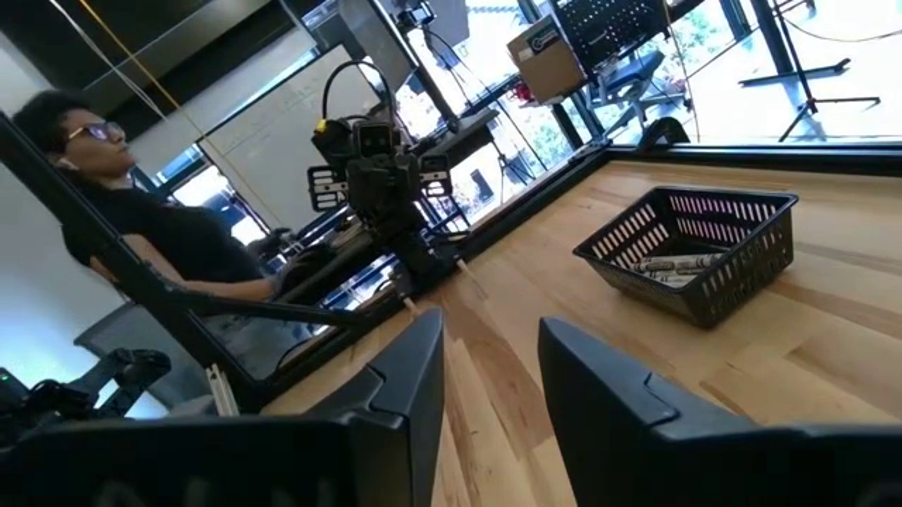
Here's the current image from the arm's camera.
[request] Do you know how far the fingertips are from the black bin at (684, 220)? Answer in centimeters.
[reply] 38.0
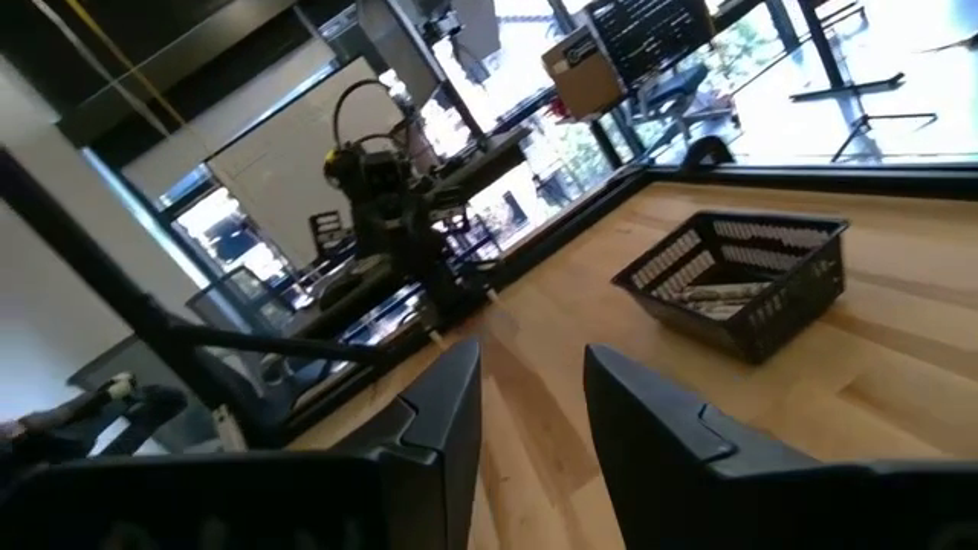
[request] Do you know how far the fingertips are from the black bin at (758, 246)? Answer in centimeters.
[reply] 35.8
